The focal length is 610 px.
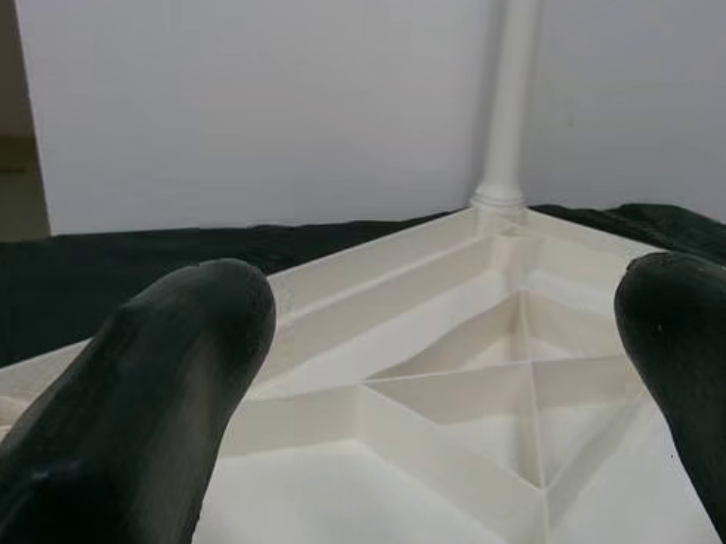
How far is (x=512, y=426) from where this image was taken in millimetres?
278

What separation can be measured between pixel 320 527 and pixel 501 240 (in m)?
0.305

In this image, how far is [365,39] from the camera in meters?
0.461

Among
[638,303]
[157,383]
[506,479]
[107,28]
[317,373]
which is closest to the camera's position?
[157,383]

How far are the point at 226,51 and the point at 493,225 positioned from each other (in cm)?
24.9

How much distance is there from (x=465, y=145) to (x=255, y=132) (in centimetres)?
17.3

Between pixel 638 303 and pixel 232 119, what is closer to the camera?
pixel 638 303

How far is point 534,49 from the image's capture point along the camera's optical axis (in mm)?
490

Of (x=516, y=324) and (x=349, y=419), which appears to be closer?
(x=349, y=419)

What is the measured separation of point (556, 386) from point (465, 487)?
7.6cm

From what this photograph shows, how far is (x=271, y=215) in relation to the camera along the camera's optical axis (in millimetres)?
493

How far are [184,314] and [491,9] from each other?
470mm

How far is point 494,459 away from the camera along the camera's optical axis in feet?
0.841

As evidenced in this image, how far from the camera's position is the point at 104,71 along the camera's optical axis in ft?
1.426

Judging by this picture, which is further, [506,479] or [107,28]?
[107,28]

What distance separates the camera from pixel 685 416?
83mm

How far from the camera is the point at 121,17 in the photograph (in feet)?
1.393

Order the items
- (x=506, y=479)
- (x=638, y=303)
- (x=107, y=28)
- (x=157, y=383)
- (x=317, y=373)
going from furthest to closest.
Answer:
(x=107, y=28) > (x=317, y=373) > (x=506, y=479) > (x=638, y=303) > (x=157, y=383)

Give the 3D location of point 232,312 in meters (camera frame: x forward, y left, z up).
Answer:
(0.086, 0.018, -0.006)

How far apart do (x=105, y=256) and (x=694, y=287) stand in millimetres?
427

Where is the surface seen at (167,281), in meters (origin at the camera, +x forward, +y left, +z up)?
(0.085, 0.027, -0.001)

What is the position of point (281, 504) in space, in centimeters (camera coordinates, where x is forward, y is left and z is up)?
(23.8, 3.1, -8.9)

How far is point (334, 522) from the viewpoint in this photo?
23.0cm
